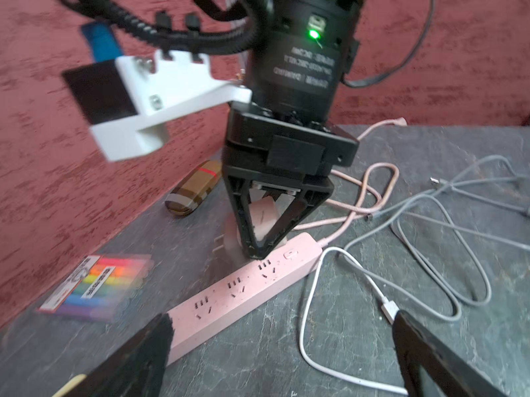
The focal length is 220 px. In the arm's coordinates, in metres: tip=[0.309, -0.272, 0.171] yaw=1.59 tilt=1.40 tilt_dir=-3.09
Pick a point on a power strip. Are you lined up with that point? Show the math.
Power strip: pixel (229, 299)
Going straight down, the gripper lands: below the picture
Error right in the picture ≈ -0.092 m
Error up in the picture ≈ 0.096 m
Picture right, in the arm's axes = (cos(yaw), sin(yaw)) = (cos(1.59), sin(1.59)) = (-0.019, 1.000)
Picture up, in the arm's axes = (-sin(yaw), cos(yaw)) = (-1.000, -0.019)
Move = error right · picture right + error up · picture up = -0.092 · (-0.019, 1.000) + 0.096 · (-1.000, -0.019) = (-0.094, -0.094) m
Goal = tip + move = (0.309, -0.272) + (-0.094, -0.094) = (0.215, -0.366) m
Distance to move = √((-0.094)² + (-0.094)²) = 0.133 m
Lined up (within 0.02 m)? 0.133 ≥ 0.02, so no
